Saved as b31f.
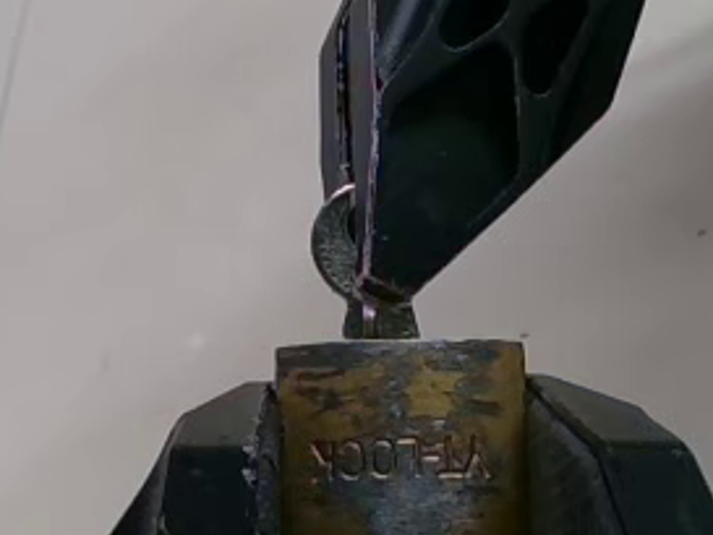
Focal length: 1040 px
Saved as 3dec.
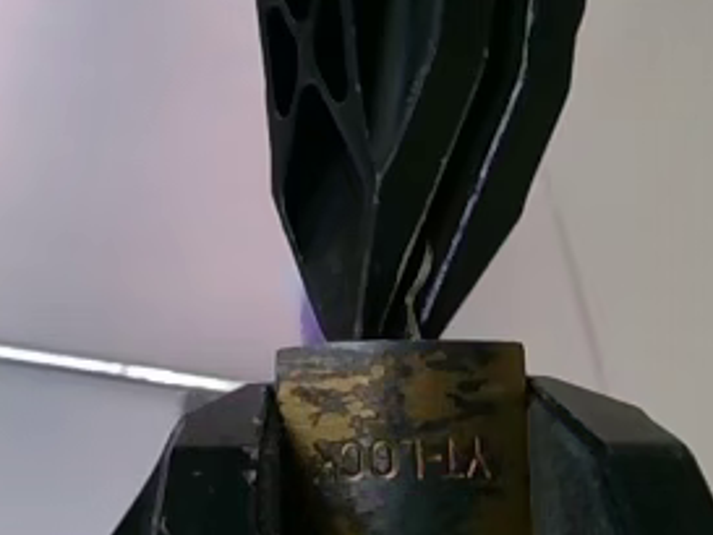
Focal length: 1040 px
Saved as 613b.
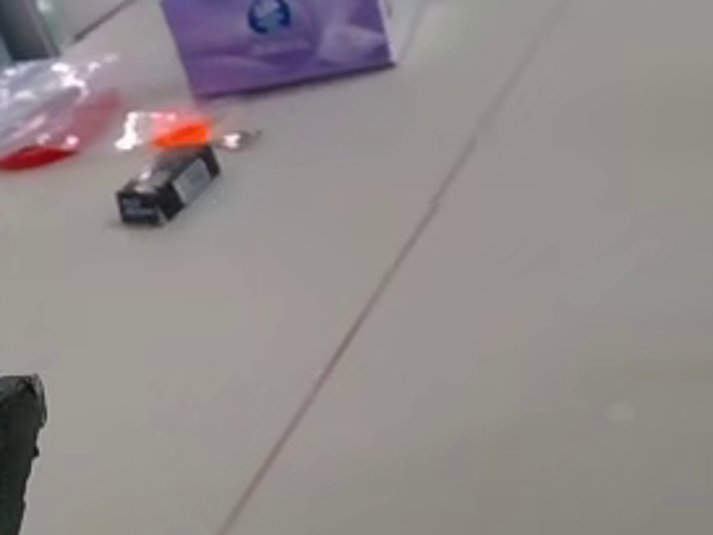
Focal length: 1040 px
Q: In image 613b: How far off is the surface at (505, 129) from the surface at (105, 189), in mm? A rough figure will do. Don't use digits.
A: two hundred three millimetres
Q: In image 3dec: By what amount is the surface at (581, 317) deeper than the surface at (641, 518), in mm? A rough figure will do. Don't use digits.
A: three hundred forty millimetres
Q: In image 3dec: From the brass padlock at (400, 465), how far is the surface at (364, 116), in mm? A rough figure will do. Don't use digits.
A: thirty-two millimetres
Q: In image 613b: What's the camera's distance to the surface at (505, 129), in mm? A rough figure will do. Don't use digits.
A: four hundred forty-eight millimetres
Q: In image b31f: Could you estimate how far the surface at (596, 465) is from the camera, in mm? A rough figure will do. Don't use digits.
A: seventy-six millimetres
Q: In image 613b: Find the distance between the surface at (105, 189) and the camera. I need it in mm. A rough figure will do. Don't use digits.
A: five hundred nineteen millimetres
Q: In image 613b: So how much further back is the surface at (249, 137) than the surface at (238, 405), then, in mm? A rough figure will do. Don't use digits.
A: one hundred eighty-five millimetres
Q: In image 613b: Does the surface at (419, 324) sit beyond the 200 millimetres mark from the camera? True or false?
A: true
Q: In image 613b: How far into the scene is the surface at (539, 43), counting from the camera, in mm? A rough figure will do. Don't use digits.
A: five hundred seventeen millimetres
